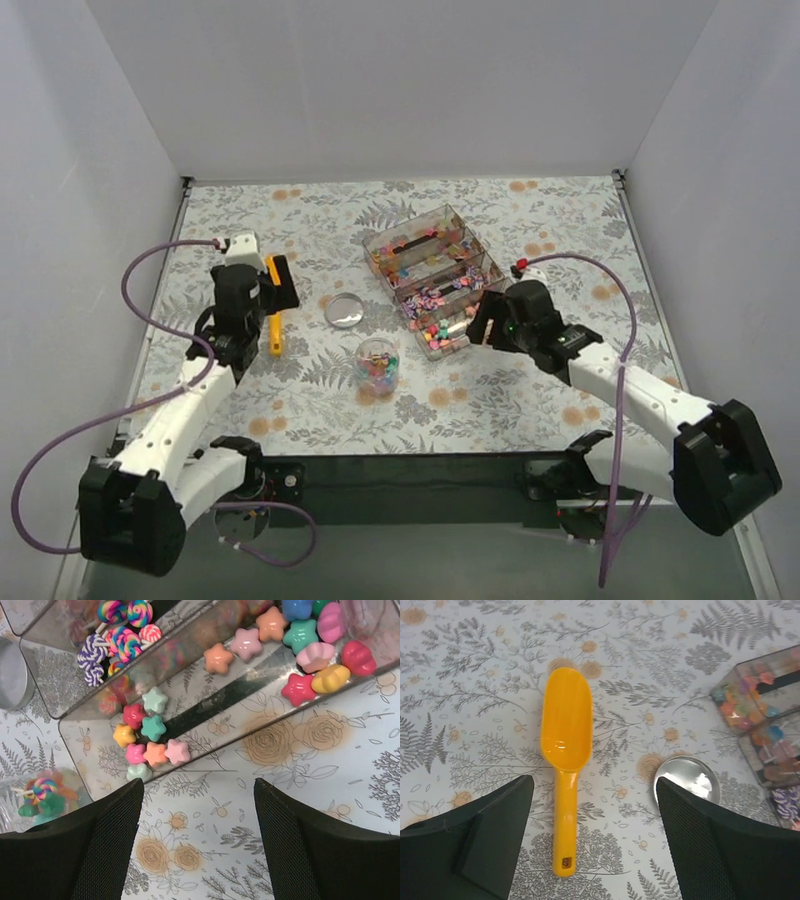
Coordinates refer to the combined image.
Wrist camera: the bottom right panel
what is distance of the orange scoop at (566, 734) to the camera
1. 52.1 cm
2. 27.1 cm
2
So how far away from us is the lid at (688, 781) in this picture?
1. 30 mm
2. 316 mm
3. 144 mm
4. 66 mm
2
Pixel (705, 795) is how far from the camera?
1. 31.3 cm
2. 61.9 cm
1
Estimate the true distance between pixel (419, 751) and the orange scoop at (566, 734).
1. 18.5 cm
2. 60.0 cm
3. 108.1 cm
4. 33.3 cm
1
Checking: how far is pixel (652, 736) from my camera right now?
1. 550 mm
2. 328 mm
2
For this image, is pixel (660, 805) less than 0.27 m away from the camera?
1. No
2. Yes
2
